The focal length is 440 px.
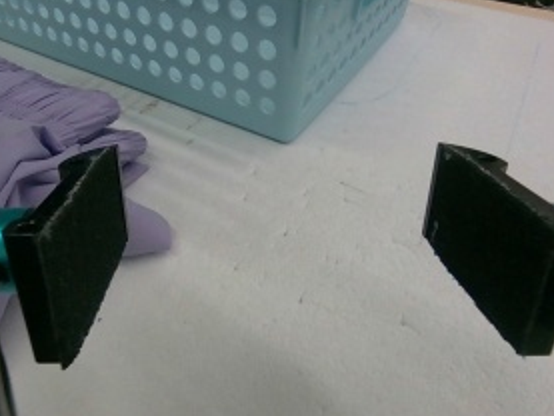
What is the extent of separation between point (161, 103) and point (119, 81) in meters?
0.036

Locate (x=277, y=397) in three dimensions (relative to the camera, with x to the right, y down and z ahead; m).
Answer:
(0.000, 0.061, 0.142)

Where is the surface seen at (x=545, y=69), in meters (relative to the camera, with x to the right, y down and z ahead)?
(0.178, -0.093, 0.301)

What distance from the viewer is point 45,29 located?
0.270m

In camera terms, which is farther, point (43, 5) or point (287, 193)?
point (43, 5)

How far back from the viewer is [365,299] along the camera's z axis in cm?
16.8

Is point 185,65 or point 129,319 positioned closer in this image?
point 129,319

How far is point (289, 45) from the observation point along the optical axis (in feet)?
0.618

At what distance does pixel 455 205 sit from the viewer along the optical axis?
10.1 cm

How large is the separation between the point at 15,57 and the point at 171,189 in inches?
7.45

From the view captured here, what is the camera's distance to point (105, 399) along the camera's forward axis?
137mm

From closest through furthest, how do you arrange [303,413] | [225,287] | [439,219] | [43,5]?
1. [439,219]
2. [303,413]
3. [225,287]
4. [43,5]

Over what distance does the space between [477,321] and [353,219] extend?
0.204ft

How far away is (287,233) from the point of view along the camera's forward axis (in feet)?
0.623

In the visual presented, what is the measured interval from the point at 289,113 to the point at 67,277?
16.1cm

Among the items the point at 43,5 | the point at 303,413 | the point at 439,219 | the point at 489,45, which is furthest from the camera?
the point at 489,45

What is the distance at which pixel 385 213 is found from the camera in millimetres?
201

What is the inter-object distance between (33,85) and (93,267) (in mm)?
173

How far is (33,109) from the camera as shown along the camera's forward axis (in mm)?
195

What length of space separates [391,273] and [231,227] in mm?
69

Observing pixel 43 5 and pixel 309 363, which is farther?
pixel 43 5

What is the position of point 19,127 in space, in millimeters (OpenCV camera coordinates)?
(-98, -31, 156)

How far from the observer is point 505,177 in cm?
9.1
